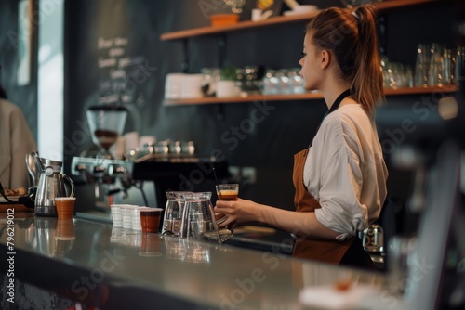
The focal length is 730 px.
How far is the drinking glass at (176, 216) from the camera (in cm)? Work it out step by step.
Edges: (179, 191), (174, 235)
Physical size ≈ 14.5 cm
Size in the image = √((179 − 174)² + (235 − 191)²) = 44 px
Distance from the camera = focal length × physical size / size in the image = 730 × 14.5 / 44 = 240.6 cm
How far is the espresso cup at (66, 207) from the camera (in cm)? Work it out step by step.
Edges: (65, 196), (65, 219)
Physical size ≈ 8.8 cm
Size in the image = 219 − 196 = 23 px
Distance from the camera = focal length × physical size / size in the image = 730 × 8.8 / 23 = 279.3 cm
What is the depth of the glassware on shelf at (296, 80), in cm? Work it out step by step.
Edges: (293, 68), (299, 93)
Physical size ≈ 15.7 cm
Size in the image = √((299 − 293)² + (93 − 68)²) = 26 px
Distance from the camera = focal length × physical size / size in the image = 730 × 15.7 / 26 = 440.8 cm
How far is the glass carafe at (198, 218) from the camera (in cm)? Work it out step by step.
Edges: (200, 193), (200, 240)
Physical size ≈ 14.7 cm
Size in the image = 240 − 193 = 47 px
Distance from the camera = focal length × physical size / size in the image = 730 × 14.7 / 47 = 228.3 cm
